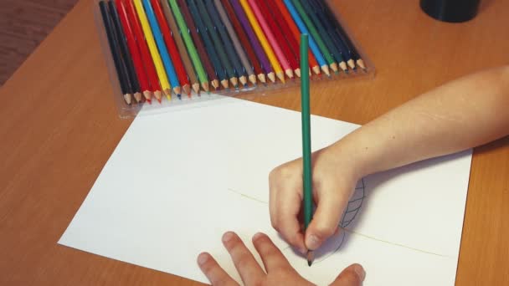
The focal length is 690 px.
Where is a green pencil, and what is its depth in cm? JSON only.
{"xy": [305, 140], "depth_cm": 48.9}
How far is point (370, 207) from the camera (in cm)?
56.0
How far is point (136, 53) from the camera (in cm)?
67.9
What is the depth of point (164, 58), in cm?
67.4
